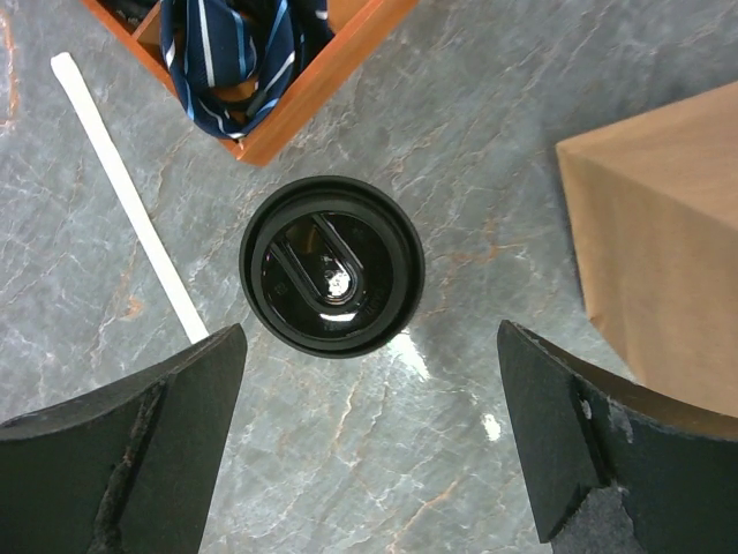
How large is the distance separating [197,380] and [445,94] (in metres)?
0.243

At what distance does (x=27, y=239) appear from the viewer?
0.327 meters

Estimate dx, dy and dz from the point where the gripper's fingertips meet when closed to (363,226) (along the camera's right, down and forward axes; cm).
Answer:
(-0.4, -4.1, 5.1)

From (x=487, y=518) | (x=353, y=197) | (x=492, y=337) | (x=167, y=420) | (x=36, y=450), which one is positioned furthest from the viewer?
(x=487, y=518)

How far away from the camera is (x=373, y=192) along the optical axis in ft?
0.678

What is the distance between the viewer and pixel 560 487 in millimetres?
100

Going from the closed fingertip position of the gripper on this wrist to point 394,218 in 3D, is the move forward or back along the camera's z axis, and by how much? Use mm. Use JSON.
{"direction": "forward", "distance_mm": 57}

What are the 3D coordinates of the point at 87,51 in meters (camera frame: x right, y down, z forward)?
(-0.194, -0.152, 0.300)

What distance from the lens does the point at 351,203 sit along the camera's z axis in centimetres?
19.8

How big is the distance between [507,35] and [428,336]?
7.85 inches

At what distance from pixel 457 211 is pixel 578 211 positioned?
0.074 metres

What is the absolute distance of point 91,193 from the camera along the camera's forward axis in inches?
12.47

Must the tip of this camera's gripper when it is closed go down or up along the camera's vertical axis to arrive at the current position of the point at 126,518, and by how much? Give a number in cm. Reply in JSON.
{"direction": "down", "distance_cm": 2.4}

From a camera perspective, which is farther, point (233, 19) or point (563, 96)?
point (563, 96)

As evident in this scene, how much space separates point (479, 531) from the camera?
1.107ft

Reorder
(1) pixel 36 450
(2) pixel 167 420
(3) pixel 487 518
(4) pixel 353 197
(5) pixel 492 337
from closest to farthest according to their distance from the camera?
(1) pixel 36 450, (2) pixel 167 420, (4) pixel 353 197, (5) pixel 492 337, (3) pixel 487 518

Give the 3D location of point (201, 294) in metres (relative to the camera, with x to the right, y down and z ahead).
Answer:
(-0.125, 0.012, 0.323)

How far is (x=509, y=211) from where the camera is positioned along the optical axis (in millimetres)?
296

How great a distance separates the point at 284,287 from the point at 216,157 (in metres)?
0.146

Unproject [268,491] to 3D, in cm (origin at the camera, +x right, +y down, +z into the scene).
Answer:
(-8.3, 16.4, 34.6)

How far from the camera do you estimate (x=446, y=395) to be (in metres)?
0.321

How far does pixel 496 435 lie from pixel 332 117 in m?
0.248

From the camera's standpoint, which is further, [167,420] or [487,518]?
[487,518]

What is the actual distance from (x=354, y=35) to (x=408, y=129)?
69 mm

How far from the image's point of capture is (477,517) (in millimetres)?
335

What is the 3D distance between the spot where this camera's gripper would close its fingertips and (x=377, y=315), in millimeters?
58

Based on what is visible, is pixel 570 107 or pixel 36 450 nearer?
pixel 36 450
